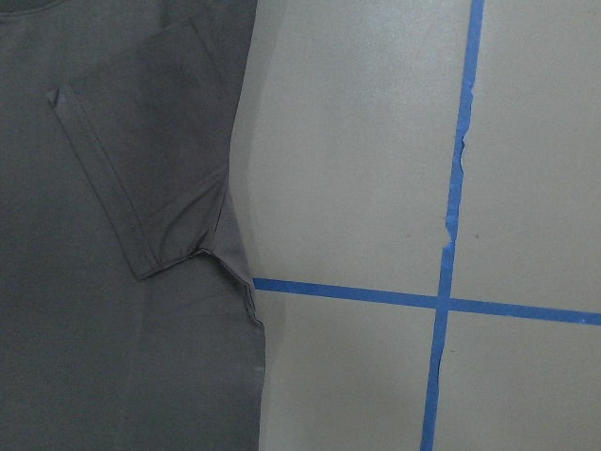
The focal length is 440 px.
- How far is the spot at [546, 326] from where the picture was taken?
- Relative to the camera, the spot at [546, 326] sits at a depth of 350 mm.
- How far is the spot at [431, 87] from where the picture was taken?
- Relative to the camera, the spot at [431, 87] sits at a depth of 352 mm.
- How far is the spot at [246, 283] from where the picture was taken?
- Relative to the camera, the spot at [246, 283] sits at a depth of 348 mm.
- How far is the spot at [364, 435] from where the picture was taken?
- Relative to the camera, the spot at [364, 435] sits at a depth of 358 mm.
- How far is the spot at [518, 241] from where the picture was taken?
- Relative to the camera, the spot at [518, 241] sits at a depth of 350 mm.
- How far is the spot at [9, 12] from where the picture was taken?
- Relative to the camera, the spot at [9, 12] sits at a depth of 368 mm.
